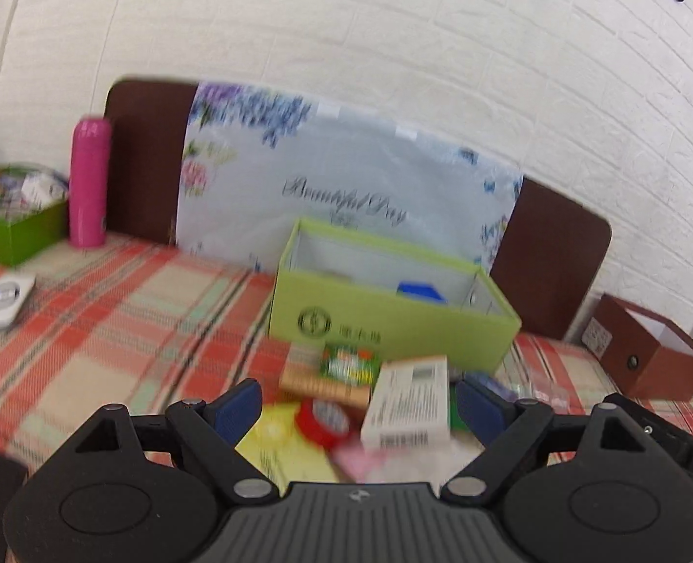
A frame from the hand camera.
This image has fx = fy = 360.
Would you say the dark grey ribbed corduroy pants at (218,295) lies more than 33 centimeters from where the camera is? Not visible
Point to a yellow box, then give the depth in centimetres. (286,444), 25.2 centimeters
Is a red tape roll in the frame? Yes
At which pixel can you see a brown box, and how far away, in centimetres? (656,349), 40.3 centimeters
